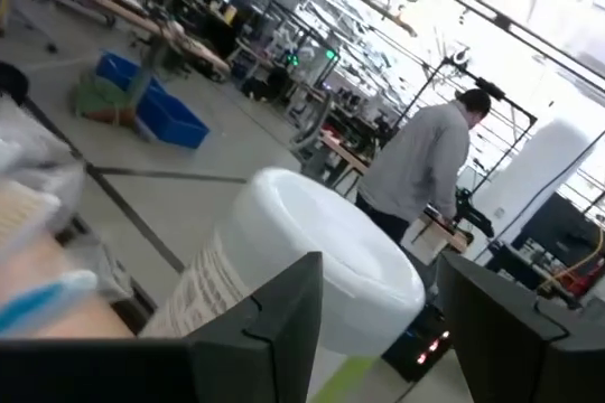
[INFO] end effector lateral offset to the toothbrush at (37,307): 4.2 in left
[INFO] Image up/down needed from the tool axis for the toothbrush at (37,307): down
